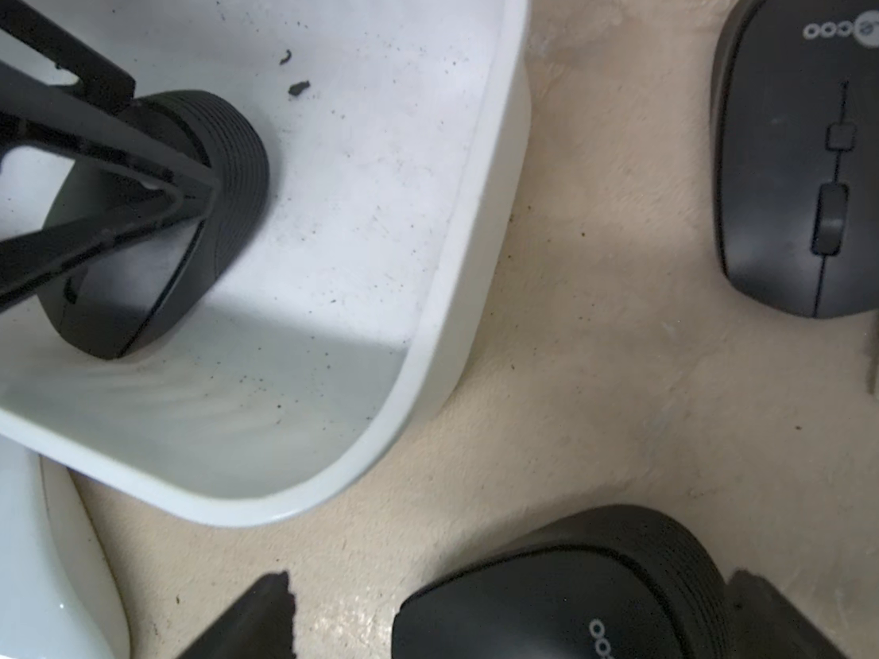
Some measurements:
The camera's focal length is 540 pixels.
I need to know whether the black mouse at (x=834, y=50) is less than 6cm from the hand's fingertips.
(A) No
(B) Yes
A
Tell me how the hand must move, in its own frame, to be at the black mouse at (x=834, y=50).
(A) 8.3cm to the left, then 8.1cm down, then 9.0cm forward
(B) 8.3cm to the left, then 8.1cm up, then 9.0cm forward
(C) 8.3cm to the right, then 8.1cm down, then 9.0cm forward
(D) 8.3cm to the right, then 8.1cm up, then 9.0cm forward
D
